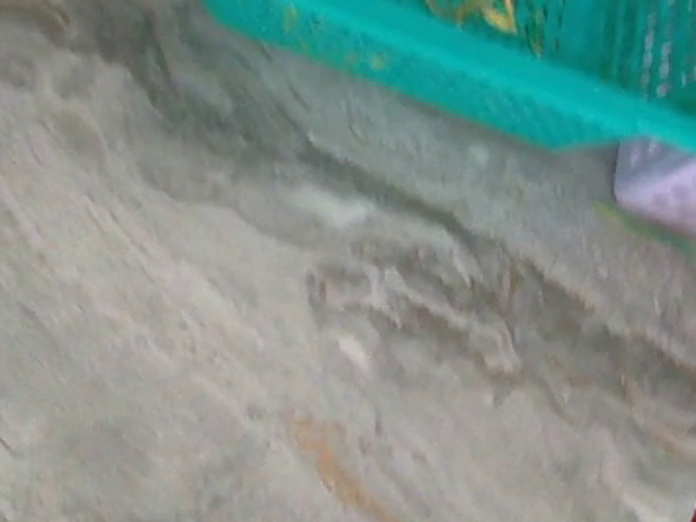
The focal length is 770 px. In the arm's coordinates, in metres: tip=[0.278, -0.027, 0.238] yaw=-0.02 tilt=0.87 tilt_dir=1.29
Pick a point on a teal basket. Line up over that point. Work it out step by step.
Teal basket: pixel (650, 22)
Spot straight below the gripper: (190, 470)
Offset right in the image ≈ 0.200 m
Offset up in the image ≈ 0.203 m
Image right, in the arm's axes = (cos(yaw), sin(yaw)) = (cos(-0.02), sin(-0.02)) = (1.000, -0.020)
Image up, in the arm's axes = (-sin(yaw), cos(yaw)) = (0.020, 1.000)
Move = offset right × image right + offset up × image up = 0.200 × (1.000, -0.020) + 0.203 × (0.020, 1.000) = (0.204, 0.199) m
New position = tip + move = (0.278, -0.027) + (0.204, 0.199) = (0.482, 0.172) m
Distance to move = √(0.204² + 0.199²) = 0.285 m
Lined up before the move (within 0.02 m)? 0.285 ≥ 0.02, so no
